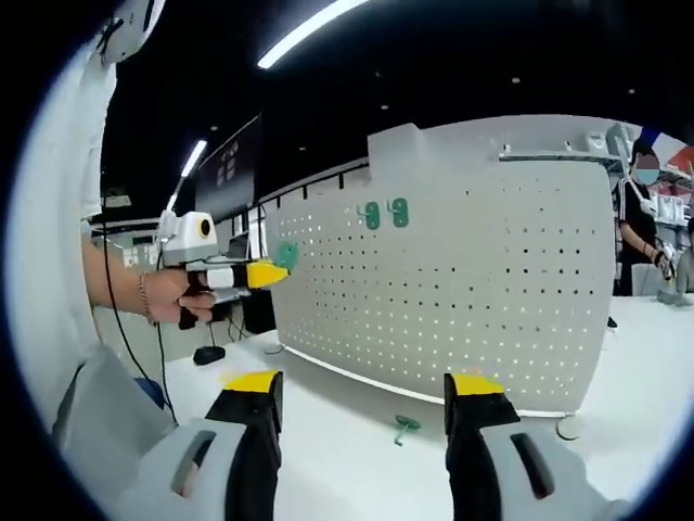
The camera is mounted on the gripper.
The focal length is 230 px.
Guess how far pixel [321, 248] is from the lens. Depth: 45.2 centimeters.
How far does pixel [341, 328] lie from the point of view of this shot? It's roughly 44.8 centimeters from the lens.
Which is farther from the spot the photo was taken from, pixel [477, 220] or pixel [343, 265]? Pixel [343, 265] is deeper.
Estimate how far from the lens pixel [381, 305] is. Pixel [381, 305] sits about 38.3 centimeters away.
